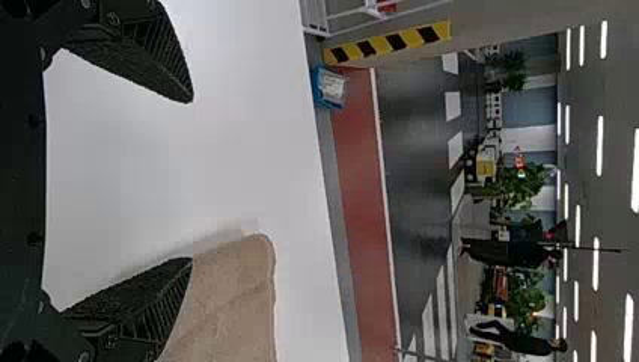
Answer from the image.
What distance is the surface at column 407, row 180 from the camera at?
3.8 metres
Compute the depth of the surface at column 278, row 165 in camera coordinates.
0.5 metres
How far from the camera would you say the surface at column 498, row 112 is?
11.2 metres
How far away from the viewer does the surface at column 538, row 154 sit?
10.6 metres
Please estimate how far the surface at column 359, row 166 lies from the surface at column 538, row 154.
10.5 metres
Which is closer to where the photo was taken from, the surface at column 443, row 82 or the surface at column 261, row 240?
The surface at column 261, row 240
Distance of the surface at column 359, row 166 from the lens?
2.7 metres
